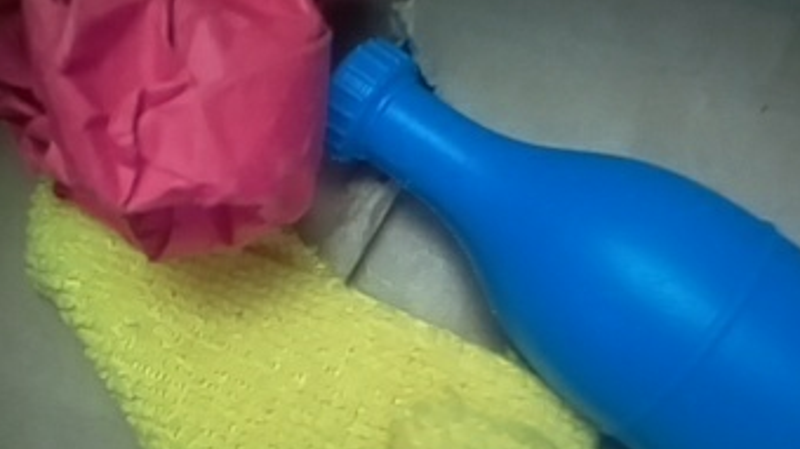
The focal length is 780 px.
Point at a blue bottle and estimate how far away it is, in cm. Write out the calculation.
Location: (657, 304)
Opposite edges: (604, 432), (759, 222)
Span in pixels = √((759 − 604)² + (432 − 222)²) = 261 px
True span ≈ 3.0 cm
Distance = focal length × true span / span in pixels = 780 × 3.0 / 261 = 9.0 cm
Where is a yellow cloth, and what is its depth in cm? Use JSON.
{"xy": [260, 379], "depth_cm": 10.1}
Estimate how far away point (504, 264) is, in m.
0.09
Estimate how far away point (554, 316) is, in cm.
9.1
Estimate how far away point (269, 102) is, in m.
0.08
